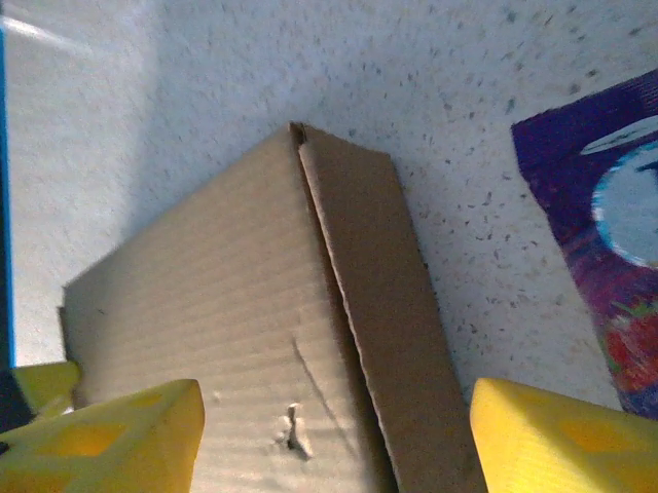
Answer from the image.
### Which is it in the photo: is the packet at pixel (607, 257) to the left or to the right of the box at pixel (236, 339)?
right

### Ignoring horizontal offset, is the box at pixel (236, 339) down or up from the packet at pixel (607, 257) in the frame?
down

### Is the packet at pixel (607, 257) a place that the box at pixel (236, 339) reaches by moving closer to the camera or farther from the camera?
closer

